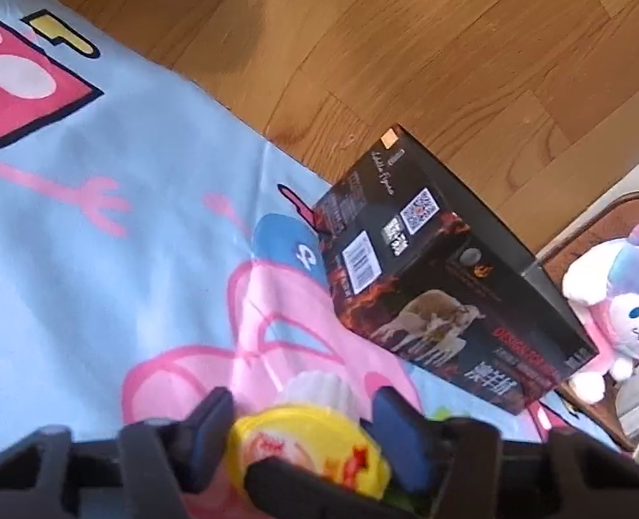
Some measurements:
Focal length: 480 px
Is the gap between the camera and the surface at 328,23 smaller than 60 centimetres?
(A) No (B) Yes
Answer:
(B)
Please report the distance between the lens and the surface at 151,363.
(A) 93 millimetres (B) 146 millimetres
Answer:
(B)
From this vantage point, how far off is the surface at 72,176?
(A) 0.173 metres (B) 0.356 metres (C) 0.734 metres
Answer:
(A)
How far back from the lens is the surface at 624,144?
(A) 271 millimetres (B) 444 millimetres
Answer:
(B)
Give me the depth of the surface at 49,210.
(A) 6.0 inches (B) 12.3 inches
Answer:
(A)
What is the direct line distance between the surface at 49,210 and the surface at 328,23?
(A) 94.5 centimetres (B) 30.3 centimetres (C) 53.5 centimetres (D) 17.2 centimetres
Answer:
(B)
